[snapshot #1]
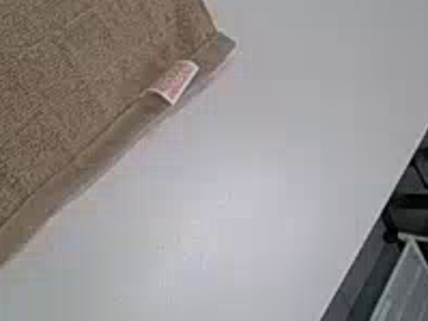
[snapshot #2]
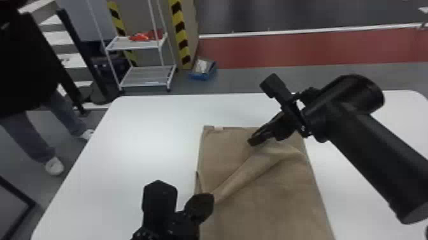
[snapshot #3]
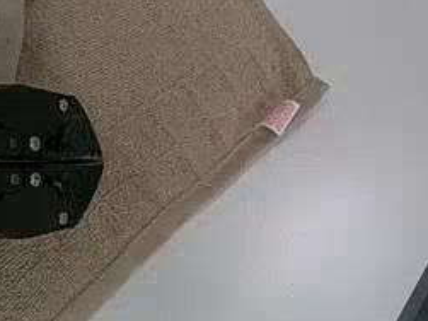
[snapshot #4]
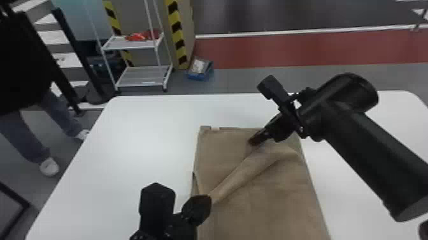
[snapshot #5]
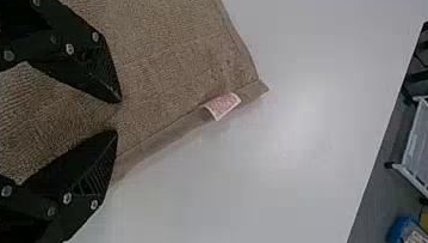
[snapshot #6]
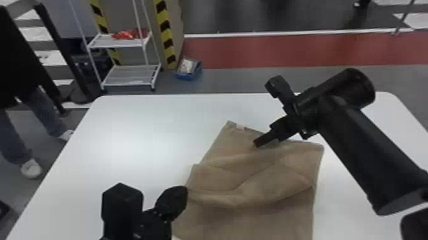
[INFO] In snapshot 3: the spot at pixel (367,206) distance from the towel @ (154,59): 21.6 centimetres
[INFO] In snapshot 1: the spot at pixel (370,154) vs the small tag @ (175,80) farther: the spot at pixel (370,154)
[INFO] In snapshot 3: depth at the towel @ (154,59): 23.7 centimetres
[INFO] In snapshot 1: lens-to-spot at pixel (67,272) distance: 23.2 centimetres
